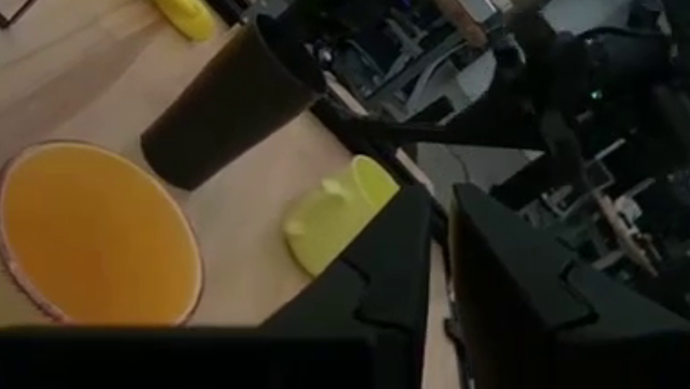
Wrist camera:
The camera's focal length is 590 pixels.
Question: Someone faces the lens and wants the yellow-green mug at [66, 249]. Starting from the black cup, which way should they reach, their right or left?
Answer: right

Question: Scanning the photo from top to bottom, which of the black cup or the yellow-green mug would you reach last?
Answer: the yellow-green mug

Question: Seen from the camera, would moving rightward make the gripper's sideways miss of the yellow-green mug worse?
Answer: yes

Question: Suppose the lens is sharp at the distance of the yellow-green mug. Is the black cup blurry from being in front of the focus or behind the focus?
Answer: behind the focus

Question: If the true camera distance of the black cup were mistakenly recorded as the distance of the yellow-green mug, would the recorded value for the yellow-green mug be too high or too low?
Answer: too high

